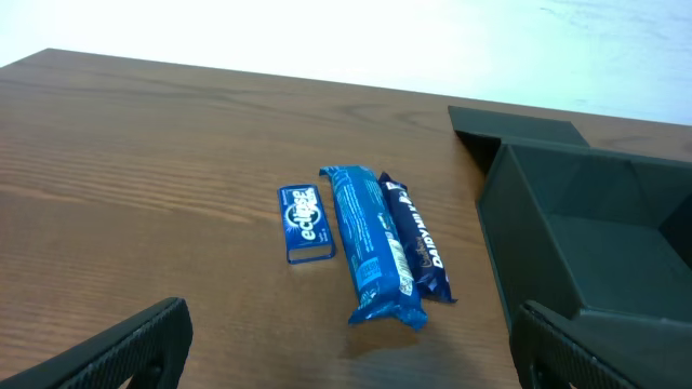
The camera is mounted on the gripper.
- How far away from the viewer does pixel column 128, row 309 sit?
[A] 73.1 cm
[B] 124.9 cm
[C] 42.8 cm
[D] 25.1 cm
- [D] 25.1 cm
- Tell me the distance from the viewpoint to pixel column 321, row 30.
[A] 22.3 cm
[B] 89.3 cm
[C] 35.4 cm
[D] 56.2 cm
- [D] 56.2 cm
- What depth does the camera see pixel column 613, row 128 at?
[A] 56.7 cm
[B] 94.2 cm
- [A] 56.7 cm
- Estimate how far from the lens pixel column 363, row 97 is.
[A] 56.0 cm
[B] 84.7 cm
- [A] 56.0 cm
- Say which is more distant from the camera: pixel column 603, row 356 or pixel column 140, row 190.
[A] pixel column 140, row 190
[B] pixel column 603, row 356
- [A] pixel column 140, row 190
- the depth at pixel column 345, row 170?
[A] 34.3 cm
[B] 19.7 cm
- [A] 34.3 cm
